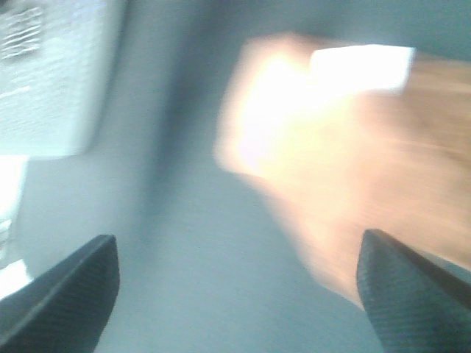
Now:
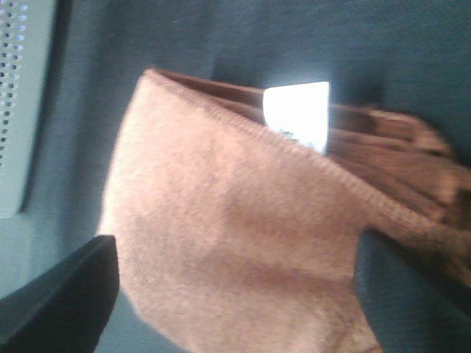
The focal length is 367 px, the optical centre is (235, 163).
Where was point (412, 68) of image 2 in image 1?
out of view
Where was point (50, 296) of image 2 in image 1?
on the gripper
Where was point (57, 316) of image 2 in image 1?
on the gripper
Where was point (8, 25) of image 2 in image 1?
out of view
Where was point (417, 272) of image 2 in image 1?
on the gripper
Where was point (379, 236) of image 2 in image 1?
on the gripper
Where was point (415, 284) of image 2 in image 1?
on the gripper
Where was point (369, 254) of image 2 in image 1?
on the gripper
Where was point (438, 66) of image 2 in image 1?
out of view
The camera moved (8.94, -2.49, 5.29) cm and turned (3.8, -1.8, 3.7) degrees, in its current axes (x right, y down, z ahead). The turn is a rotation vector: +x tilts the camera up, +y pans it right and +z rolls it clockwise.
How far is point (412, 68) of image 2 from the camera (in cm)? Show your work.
Match in image 1: out of view, so can't triangulate
Depth ≈ 13.3 cm
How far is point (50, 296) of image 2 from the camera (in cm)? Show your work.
Match in image 1: it moves with the camera, so can't triangulate
Depth ≈ 8.1 cm
